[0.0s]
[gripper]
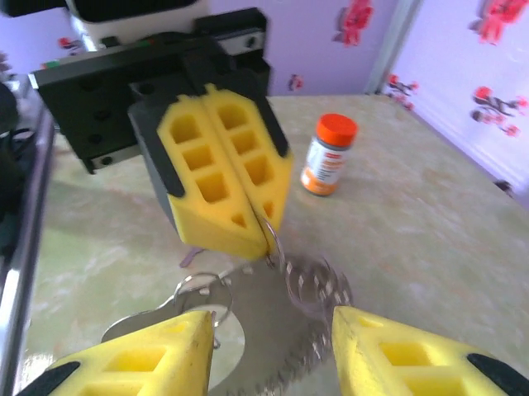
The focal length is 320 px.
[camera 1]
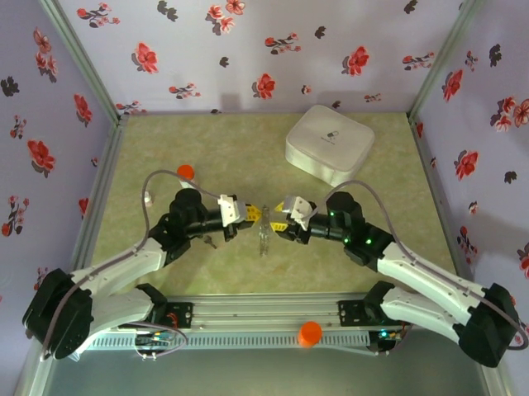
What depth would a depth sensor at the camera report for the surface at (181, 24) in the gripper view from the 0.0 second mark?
about 14.1 centimetres
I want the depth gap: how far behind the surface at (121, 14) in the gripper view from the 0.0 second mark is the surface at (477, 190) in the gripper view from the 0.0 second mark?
about 42.9 centimetres
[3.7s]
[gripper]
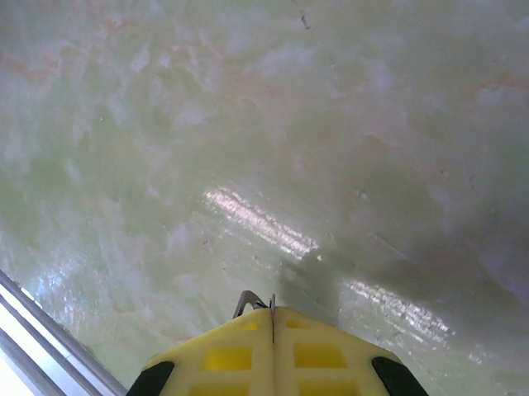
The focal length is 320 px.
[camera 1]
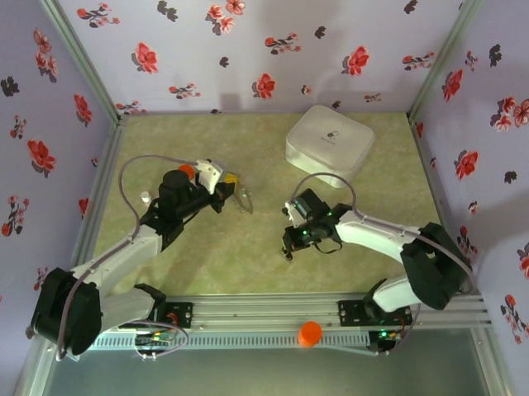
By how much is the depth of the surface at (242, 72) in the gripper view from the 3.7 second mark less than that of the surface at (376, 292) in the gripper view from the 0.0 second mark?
23.9 centimetres
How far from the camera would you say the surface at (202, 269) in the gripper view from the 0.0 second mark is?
about 35.3 centimetres
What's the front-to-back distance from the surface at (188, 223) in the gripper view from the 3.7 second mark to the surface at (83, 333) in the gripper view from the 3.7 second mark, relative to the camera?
about 5.2 centimetres
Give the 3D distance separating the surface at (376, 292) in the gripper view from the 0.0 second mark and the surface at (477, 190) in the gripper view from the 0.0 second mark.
about 32.7 centimetres
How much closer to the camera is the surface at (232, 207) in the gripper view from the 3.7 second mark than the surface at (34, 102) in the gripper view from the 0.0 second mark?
38.6 centimetres
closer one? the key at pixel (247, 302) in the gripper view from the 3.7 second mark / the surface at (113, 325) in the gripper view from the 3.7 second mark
the key at pixel (247, 302) in the gripper view from the 3.7 second mark
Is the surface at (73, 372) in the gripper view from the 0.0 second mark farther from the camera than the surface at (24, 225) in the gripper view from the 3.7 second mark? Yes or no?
no
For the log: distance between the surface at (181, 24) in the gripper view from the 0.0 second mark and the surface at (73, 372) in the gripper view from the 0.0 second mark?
about 13.6 centimetres
